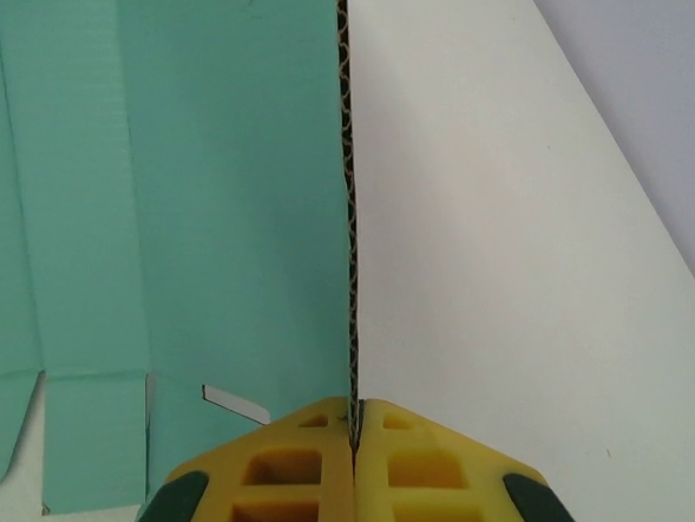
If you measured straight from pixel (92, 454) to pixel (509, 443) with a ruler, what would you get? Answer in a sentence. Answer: My estimate is 22.1 centimeters.
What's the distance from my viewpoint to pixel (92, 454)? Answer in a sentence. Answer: It's roughly 17.9 centimeters from the lens.
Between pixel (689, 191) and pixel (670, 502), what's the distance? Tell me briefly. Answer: 27.5 centimeters or so.
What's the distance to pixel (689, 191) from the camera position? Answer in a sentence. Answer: I'd say 42.6 centimeters.
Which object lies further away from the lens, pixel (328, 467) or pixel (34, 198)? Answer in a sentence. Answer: The farther one is pixel (34, 198).
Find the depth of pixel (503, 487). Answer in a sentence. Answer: The camera is 6.1 centimeters from pixel (503, 487).
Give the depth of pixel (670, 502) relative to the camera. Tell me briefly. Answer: Somewhere near 33.1 centimeters.
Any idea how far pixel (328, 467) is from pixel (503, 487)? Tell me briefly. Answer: ~2.4 centimeters
